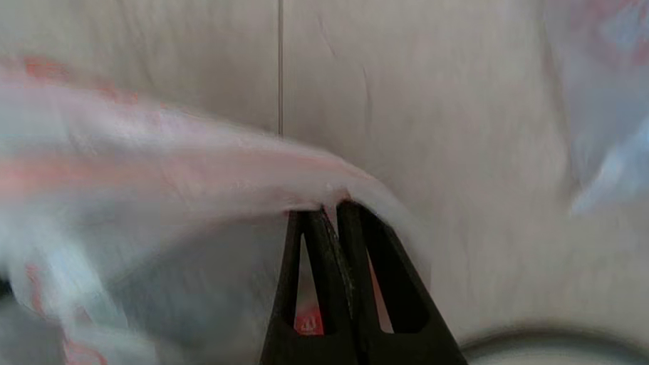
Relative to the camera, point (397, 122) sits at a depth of 32.5 centimeters.
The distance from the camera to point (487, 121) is 31.0 centimeters.
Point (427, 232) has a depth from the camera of 33.5 centimeters.
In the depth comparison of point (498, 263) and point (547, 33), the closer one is point (547, 33).
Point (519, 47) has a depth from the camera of 29.6 centimeters.
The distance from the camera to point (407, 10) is 30.6 centimeters.
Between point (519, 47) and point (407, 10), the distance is 7.4 centimeters.
